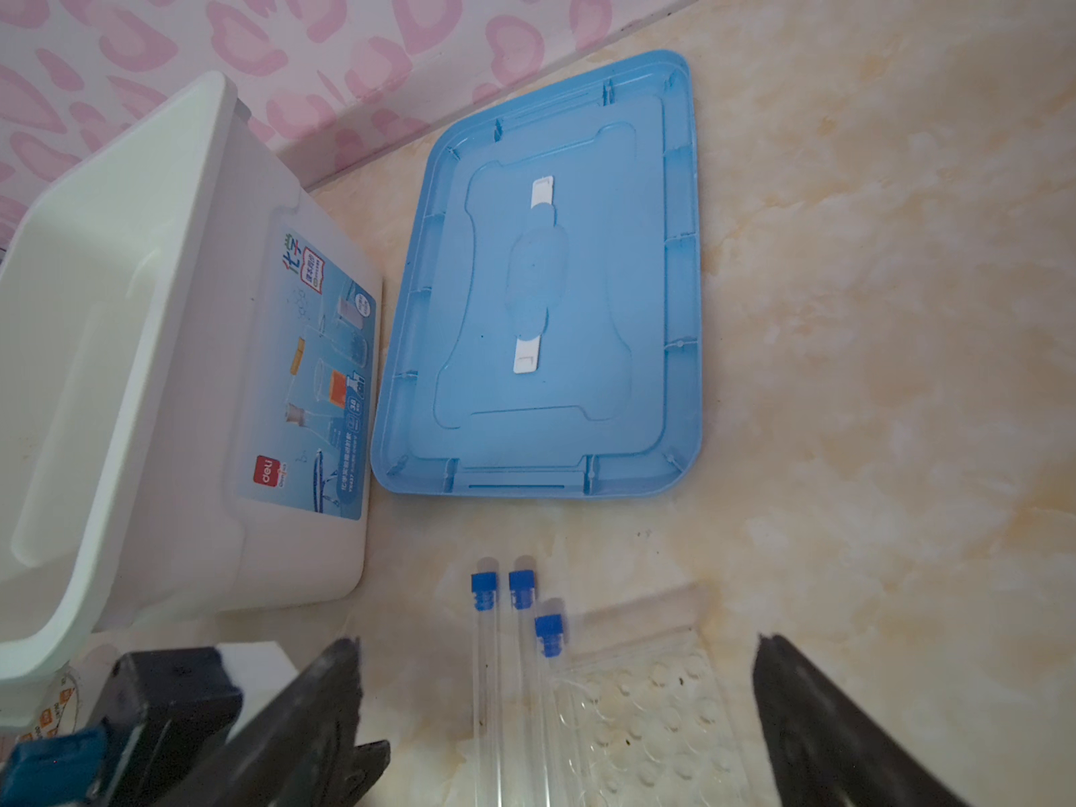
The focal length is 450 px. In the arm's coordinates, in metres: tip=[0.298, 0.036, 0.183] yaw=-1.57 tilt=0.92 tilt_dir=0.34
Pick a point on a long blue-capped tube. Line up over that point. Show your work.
Long blue-capped tube: at (485, 586)
Spot straight below the gripper: (681, 623)
Gap right in the image ≈ -0.117 m
Gap up in the image ≈ 0.018 m
Image right, in the arm's axes = (cos(yaw), sin(yaw)) = (cos(-1.57), sin(-1.57)) = (0.001, -1.000)
Image up, in the arm's axes = (-sin(yaw), cos(yaw)) = (1.000, 0.001)
Move = gap right * image right + gap up * image up = -0.117 * (0.001, -1.000) + 0.018 * (1.000, 0.001) = (0.018, 0.117) m
Goal = tip + move = (0.298, 0.036) + (0.018, 0.117) = (0.316, 0.153) m
Length of the move = sqrt(0.018^2 + 0.117^2) = 0.118 m
Lined up before moving (within 0.02 m)? 0.118 >= 0.02, so no
